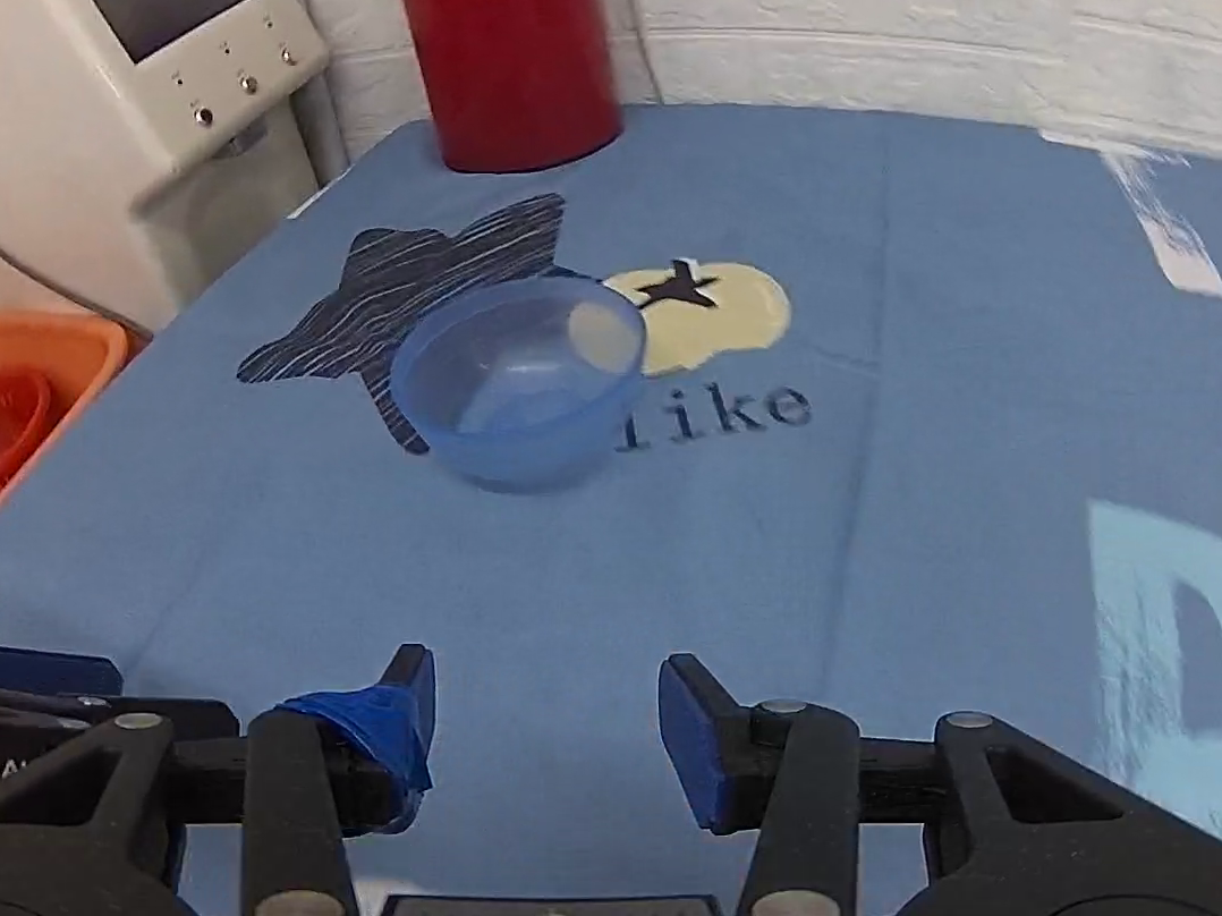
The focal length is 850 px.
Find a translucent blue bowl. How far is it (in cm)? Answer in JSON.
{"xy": [520, 379], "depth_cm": 38.6}
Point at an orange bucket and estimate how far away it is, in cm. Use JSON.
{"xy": [79, 353], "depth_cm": 68.8}
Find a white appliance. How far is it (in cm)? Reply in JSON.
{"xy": [86, 96], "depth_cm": 49.6}
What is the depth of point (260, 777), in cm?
7.7
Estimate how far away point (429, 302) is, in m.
0.452
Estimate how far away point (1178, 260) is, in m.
0.372
